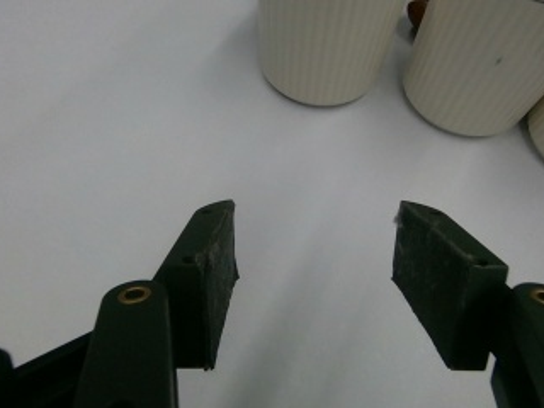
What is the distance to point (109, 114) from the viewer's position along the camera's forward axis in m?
0.249

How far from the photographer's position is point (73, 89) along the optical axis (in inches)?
10.22

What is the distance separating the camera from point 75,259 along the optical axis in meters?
0.202

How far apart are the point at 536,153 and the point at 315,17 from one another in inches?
6.73

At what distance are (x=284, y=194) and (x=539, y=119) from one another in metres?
0.170

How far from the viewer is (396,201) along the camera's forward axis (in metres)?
0.220

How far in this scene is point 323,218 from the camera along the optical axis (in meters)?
0.214

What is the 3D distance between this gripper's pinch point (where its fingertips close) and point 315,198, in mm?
108

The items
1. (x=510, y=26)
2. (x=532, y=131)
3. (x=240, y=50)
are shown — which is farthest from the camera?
(x=240, y=50)

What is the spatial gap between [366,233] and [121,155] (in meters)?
0.157

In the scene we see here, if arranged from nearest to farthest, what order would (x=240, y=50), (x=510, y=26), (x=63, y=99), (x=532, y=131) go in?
(x=510, y=26) → (x=532, y=131) → (x=63, y=99) → (x=240, y=50)

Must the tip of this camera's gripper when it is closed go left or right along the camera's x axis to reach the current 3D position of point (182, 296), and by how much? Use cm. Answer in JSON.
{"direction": "left", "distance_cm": 3.1}

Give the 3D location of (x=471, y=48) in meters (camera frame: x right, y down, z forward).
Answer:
(0.106, -0.082, 0.191)

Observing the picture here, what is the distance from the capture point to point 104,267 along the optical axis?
0.199 metres

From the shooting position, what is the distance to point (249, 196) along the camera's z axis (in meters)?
0.220

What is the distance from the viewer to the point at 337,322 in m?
0.187

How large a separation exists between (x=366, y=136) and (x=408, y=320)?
0.118 metres

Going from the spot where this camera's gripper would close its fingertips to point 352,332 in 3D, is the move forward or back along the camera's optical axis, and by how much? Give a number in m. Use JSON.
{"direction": "forward", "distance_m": 0.071}

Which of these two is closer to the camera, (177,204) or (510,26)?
(510,26)

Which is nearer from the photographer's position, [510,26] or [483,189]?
[510,26]

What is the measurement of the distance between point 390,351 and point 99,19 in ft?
1.035

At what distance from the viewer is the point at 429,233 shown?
0.085m

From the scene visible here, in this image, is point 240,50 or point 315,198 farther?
point 240,50

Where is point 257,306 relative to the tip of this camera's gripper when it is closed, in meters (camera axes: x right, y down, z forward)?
(-0.021, 0.045, 0.077)

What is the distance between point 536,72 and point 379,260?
129mm

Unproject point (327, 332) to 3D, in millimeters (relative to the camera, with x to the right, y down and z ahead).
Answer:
(28, 64, 184)

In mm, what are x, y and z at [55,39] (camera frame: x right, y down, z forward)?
(-164, -125, 284)
